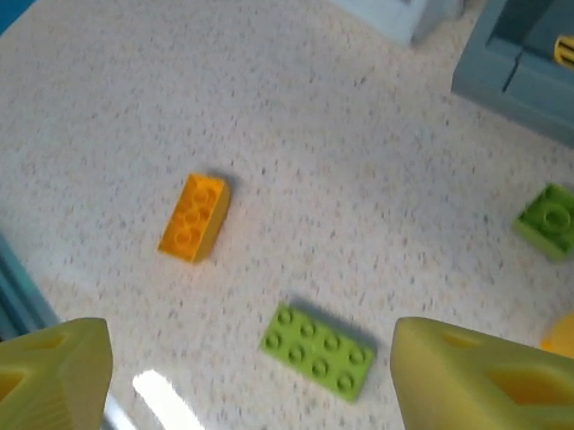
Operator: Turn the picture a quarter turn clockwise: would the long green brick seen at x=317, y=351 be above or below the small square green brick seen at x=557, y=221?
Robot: above
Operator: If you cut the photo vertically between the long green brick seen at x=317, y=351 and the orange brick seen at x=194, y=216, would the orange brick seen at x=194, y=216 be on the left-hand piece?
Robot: yes
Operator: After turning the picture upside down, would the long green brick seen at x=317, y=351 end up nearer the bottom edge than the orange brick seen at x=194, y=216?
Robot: no
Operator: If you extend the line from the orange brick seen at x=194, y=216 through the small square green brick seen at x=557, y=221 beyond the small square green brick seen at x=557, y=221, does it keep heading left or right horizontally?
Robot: right
